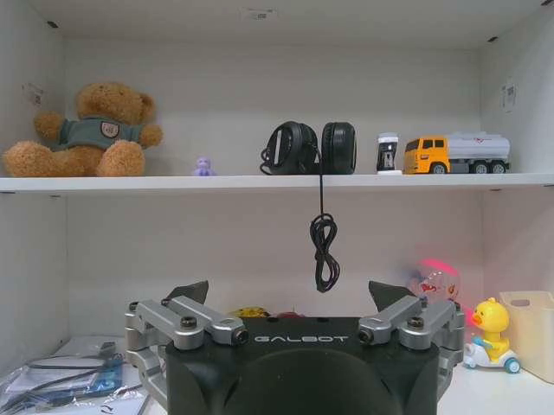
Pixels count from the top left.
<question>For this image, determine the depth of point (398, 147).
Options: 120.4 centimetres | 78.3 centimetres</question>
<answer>78.3 centimetres</answer>
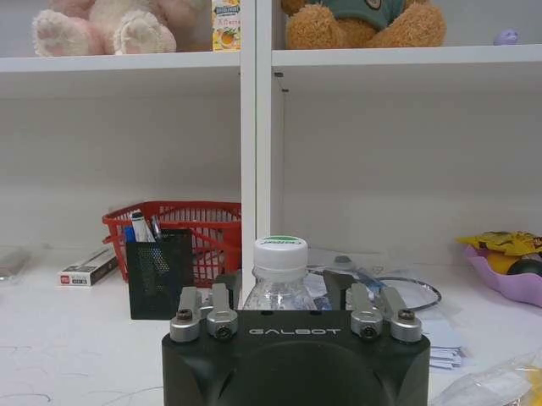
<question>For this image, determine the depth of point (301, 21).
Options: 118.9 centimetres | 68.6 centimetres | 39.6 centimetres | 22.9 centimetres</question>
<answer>39.6 centimetres</answer>
